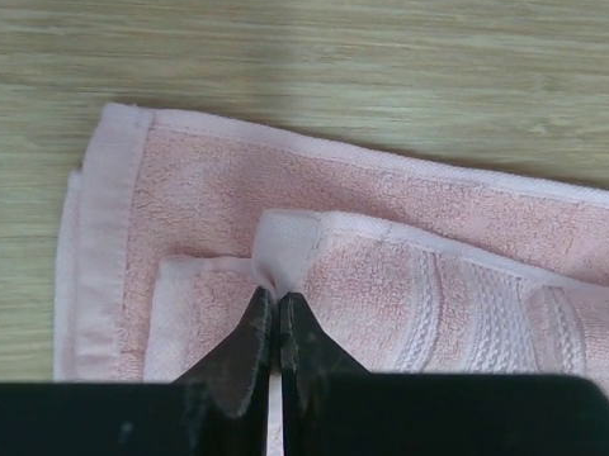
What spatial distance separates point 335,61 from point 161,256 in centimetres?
8.8

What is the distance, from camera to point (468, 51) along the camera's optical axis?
17.1cm

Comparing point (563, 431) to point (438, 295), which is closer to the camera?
point (563, 431)

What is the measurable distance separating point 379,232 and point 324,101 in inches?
1.96

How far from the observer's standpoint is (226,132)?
16.3 centimetres

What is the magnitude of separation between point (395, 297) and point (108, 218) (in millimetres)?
102

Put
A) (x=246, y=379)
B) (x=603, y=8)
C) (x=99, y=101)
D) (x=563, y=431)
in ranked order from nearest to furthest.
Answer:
(x=563, y=431), (x=246, y=379), (x=99, y=101), (x=603, y=8)

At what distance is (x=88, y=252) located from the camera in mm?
166

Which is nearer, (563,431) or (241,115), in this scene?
(563,431)

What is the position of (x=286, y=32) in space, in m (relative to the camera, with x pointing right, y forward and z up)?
(-0.006, 0.157, 0.061)

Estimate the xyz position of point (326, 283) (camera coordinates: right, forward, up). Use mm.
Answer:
(8, 173, -19)

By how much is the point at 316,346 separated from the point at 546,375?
6.5cm

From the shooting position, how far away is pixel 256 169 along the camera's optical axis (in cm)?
16.9

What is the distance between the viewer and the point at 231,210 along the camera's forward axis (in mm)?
171

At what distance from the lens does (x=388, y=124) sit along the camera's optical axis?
0.174m

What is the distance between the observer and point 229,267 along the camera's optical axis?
0.171 m

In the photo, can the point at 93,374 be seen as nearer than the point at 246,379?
No

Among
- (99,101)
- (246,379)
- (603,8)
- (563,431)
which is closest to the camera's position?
(563,431)

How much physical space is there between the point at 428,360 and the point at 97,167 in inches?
5.15

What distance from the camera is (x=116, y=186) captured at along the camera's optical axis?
161 millimetres

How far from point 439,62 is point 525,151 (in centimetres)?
5.0

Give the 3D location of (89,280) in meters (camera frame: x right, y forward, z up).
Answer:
(-0.074, 0.168, -0.018)

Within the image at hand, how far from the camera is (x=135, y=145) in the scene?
15.8 centimetres
